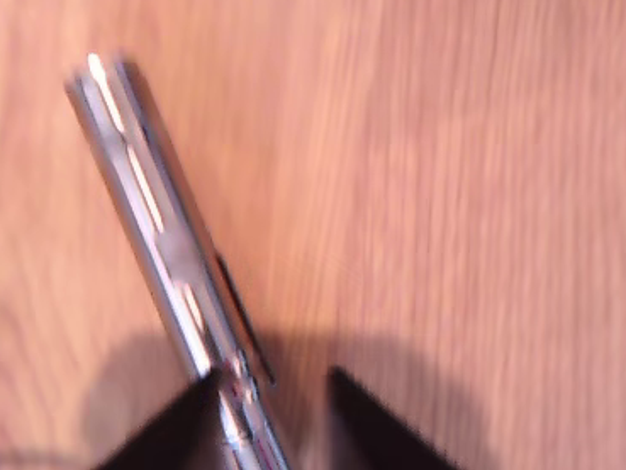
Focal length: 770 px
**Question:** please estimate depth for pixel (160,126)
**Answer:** Estimated at 17.5 cm.

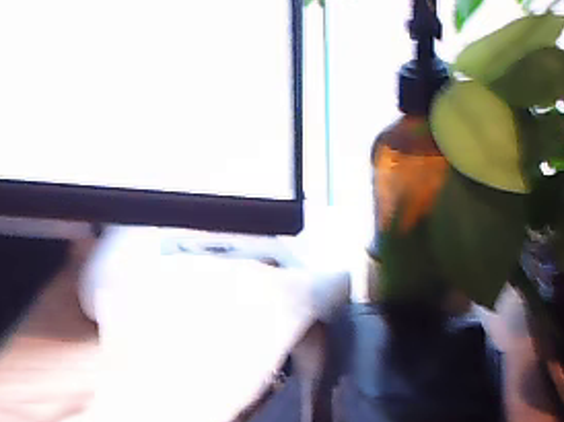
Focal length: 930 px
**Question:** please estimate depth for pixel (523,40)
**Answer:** Estimated at 37.1 cm.

